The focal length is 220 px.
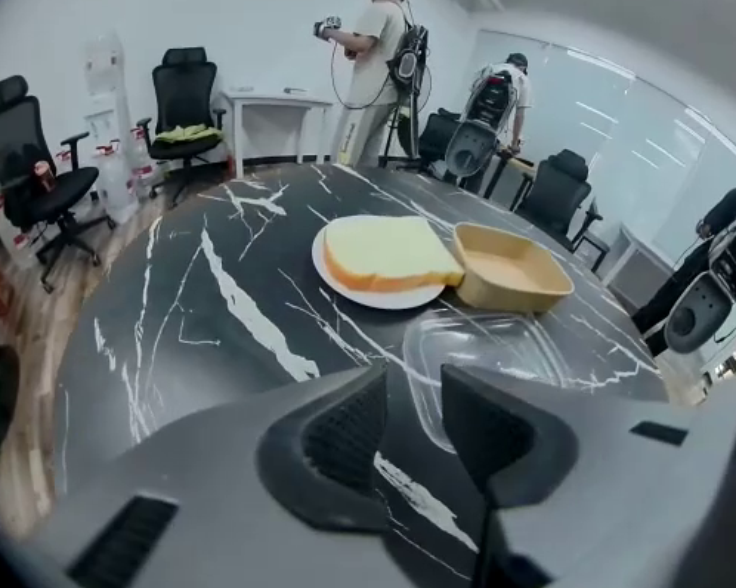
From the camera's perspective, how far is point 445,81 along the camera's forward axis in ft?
6.922

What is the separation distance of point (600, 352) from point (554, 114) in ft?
10.194

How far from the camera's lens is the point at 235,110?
3.854ft

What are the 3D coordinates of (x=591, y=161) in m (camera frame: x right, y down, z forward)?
(2.482, -1.440, 1.448)

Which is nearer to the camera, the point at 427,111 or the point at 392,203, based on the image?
the point at 392,203

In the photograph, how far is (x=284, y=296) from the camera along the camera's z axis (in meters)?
0.203

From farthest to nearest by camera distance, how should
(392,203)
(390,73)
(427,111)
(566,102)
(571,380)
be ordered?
(427,111)
(566,102)
(390,73)
(392,203)
(571,380)

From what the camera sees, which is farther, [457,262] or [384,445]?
[457,262]

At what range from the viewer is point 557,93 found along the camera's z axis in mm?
1346

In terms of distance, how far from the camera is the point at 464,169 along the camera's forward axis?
142.0cm

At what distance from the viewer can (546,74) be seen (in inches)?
51.75

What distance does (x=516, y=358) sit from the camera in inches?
7.54

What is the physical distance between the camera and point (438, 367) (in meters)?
0.179

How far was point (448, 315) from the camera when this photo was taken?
21.8cm

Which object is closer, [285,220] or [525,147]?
[285,220]

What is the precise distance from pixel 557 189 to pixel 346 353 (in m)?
2.208

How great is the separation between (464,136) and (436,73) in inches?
73.88

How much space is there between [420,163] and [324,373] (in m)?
3.160

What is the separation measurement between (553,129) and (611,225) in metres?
1.364

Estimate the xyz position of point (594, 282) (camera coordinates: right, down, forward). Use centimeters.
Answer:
(46.4, -0.6, 31.9)

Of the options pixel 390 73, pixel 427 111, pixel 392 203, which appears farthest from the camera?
pixel 427 111

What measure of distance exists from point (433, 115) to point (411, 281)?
3405 mm

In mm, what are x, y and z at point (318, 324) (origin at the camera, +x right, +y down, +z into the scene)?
(-42, 26, 190)
